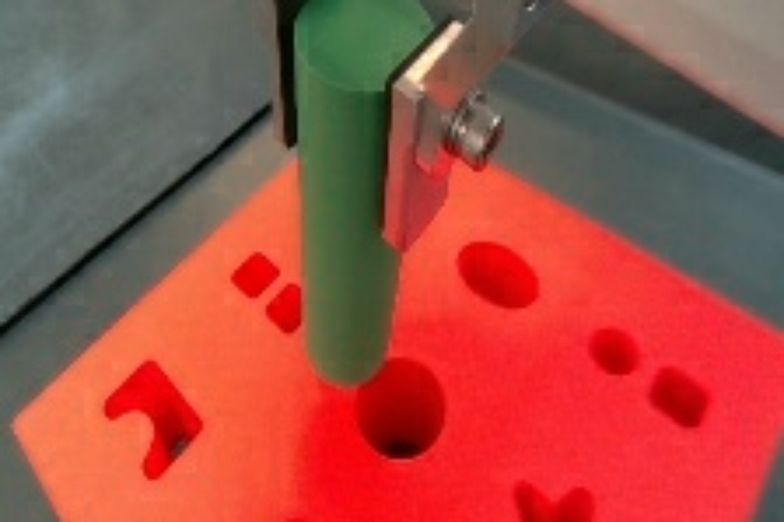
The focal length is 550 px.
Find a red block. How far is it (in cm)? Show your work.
Pixel: (544, 502)
Opposite edges: (22, 446), (771, 446)
Size in pixels = 771 - 22 = 749 px
Real size ~ 27.9 cm
Depth = focal length * real size / size in pixels = 550 * 27.9 / 749 = 20.5 cm
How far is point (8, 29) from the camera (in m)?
0.34
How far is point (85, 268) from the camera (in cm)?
33.8
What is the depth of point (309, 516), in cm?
19.2
